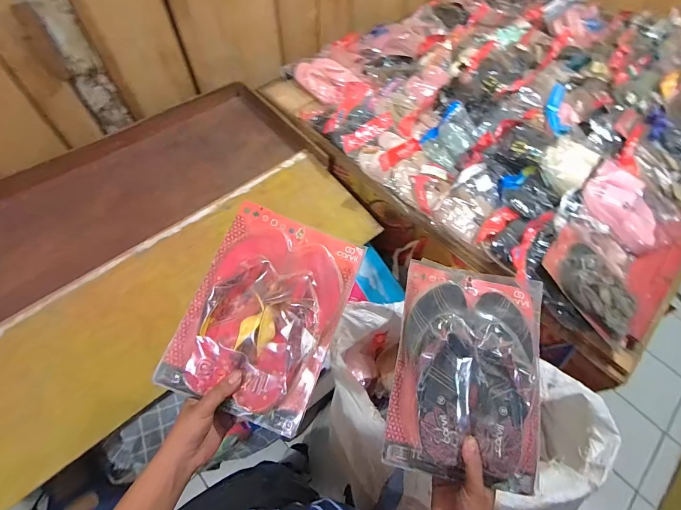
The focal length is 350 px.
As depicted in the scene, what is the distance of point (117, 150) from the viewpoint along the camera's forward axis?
1.124 m

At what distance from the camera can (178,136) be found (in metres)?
1.173

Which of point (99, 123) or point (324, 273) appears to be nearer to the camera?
point (324, 273)

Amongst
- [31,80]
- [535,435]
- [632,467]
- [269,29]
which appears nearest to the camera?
[535,435]

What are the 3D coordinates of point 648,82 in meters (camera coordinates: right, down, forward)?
(1.225, -0.686, 1.371)

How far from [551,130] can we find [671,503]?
4.707 feet

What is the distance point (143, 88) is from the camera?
117.3 centimetres

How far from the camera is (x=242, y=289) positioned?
1.624 feet

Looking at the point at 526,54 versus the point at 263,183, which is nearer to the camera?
the point at 263,183

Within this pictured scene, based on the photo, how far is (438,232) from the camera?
99.0cm

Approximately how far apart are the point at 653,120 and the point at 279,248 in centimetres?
143.9

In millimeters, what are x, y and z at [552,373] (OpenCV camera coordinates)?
(519, 291, 846)

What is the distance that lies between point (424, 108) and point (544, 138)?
0.401 m

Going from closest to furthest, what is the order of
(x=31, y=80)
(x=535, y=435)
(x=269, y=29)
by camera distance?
1. (x=535, y=435)
2. (x=31, y=80)
3. (x=269, y=29)

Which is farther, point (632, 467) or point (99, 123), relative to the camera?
point (632, 467)

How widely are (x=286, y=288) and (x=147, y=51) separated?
1.083m

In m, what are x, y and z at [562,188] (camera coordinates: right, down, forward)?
(0.668, -0.201, 1.036)

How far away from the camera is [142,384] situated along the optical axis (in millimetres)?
823

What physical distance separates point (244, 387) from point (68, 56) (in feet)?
3.551

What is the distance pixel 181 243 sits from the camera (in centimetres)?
96.5

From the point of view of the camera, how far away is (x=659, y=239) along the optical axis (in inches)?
40.66

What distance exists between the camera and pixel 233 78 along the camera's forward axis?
4.410ft

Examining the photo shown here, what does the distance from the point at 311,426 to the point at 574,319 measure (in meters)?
0.960
